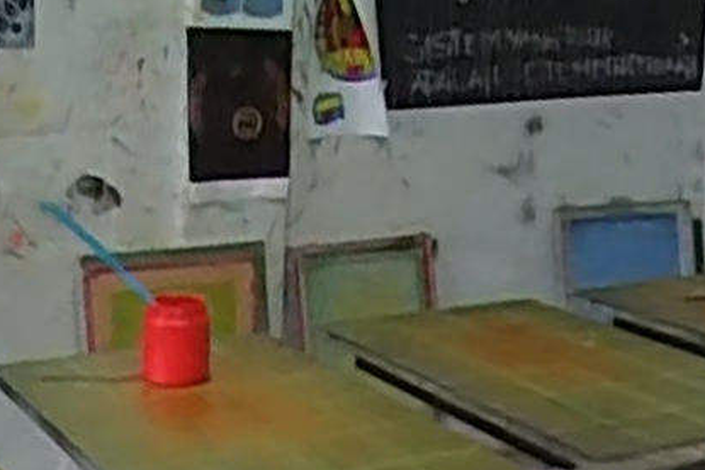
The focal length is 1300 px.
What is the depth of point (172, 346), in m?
1.513
